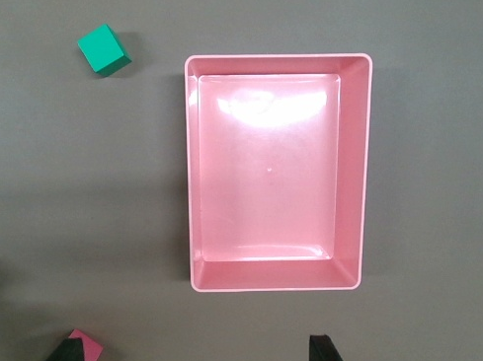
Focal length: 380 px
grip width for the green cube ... 5.1 cm
